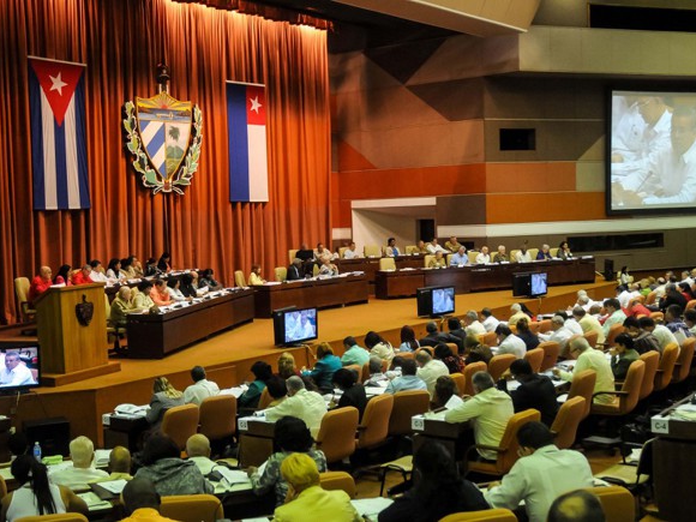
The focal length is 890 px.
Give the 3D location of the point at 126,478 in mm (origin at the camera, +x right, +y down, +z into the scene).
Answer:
(-1366, 1340, 5471)

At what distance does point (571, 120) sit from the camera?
866 inches

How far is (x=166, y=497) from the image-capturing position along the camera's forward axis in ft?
14.6

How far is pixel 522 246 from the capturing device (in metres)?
21.3

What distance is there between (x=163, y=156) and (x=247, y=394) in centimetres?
980

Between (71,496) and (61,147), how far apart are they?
1094 centimetres

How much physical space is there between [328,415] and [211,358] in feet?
17.0

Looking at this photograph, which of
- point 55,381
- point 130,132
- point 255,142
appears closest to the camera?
point 55,381

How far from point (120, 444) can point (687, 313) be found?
656 centimetres

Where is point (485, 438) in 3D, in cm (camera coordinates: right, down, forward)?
(99, 128, 637)

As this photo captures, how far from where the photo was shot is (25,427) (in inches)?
308

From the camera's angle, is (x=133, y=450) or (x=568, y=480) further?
(x=133, y=450)

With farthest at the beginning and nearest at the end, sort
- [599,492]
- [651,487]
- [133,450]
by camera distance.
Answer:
[133,450] → [651,487] → [599,492]

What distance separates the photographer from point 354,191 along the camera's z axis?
75.0 ft

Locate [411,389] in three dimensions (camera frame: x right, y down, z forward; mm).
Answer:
(538, 1096, 7571)

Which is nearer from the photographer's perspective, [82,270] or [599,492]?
[599,492]

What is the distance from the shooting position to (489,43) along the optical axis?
2044cm

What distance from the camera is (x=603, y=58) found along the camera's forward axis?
20789 mm

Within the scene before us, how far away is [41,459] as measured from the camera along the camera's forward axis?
21.9 feet

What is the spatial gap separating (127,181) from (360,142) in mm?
7933

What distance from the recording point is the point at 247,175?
753 inches

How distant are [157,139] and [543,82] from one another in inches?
387

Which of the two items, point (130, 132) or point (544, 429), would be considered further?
point (130, 132)
